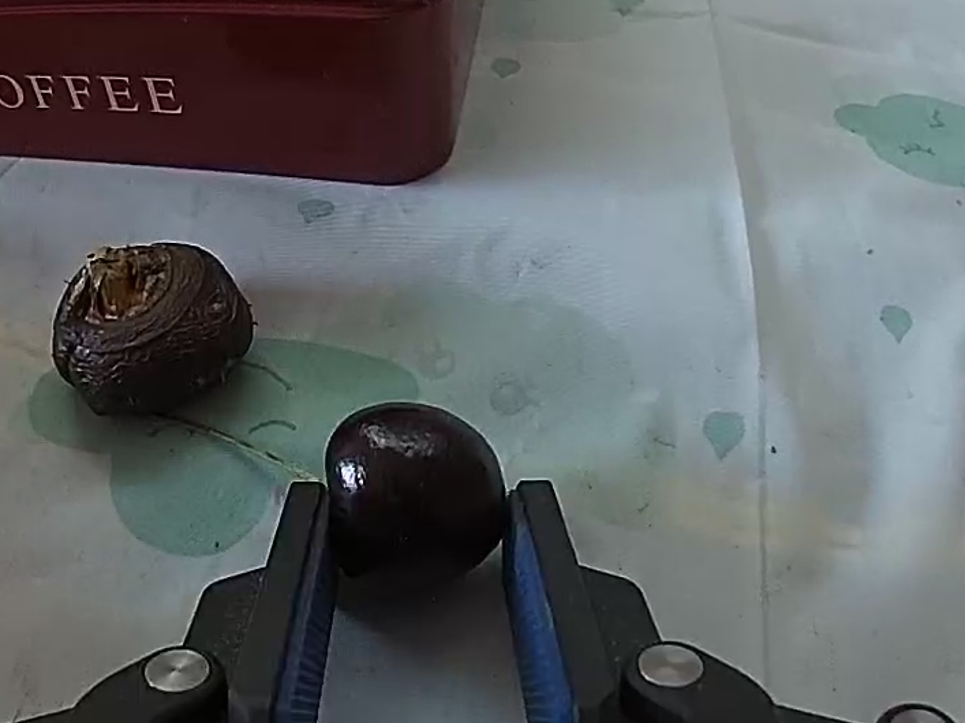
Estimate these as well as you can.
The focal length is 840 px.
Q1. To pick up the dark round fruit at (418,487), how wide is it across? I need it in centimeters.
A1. About 2.4 centimeters.

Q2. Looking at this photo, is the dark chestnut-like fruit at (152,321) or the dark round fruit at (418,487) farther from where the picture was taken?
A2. The dark chestnut-like fruit.

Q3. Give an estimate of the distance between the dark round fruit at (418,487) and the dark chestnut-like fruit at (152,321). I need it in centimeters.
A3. I'd say 5.3 centimeters.

